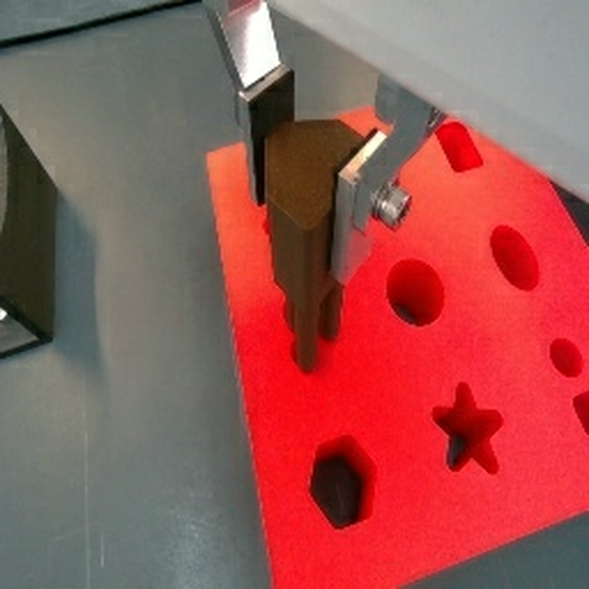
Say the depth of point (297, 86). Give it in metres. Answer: I'd estimate 0.358 metres.
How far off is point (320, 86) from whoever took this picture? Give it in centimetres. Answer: I'd say 35.8 centimetres.
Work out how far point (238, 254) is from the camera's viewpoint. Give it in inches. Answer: Around 9.2 inches.
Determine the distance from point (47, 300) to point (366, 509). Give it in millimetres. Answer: Around 254 millimetres, point to point.
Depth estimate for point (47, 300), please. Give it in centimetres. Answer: Its depth is about 27.1 centimetres.
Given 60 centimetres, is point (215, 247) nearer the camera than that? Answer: Yes.
